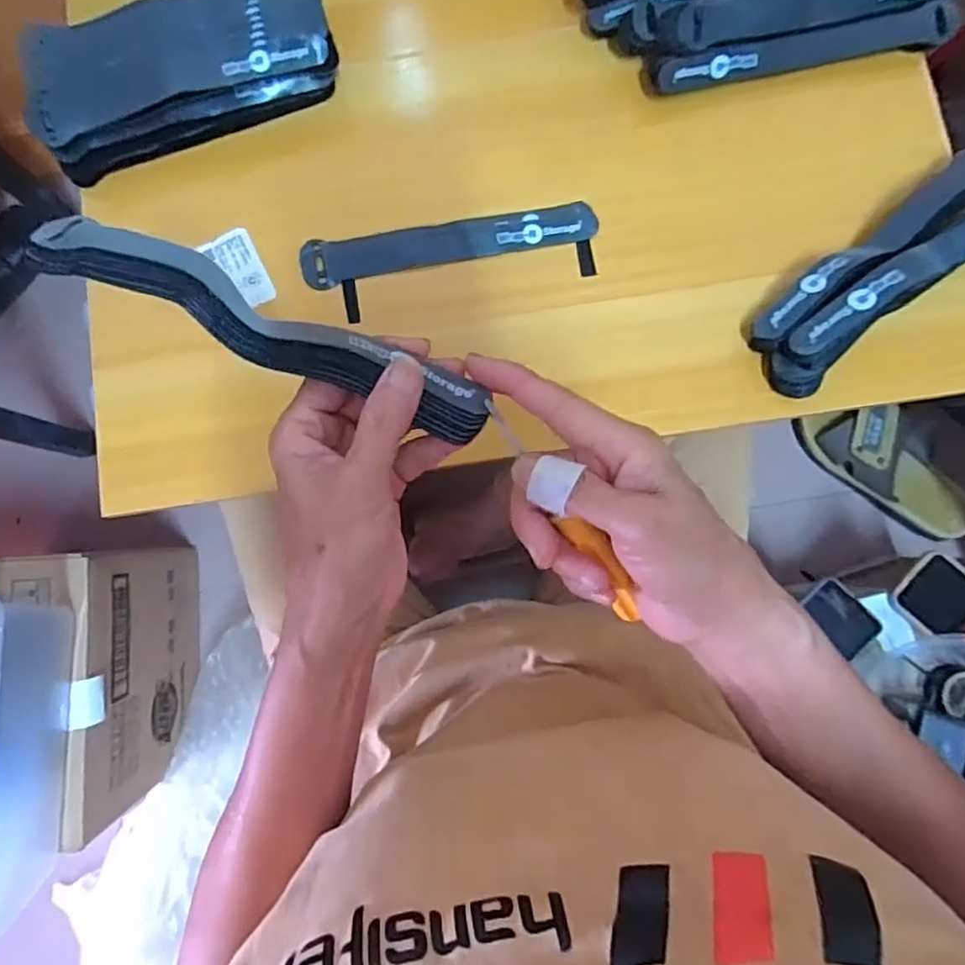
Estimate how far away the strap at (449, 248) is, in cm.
42.9
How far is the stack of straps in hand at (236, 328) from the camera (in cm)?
25.1
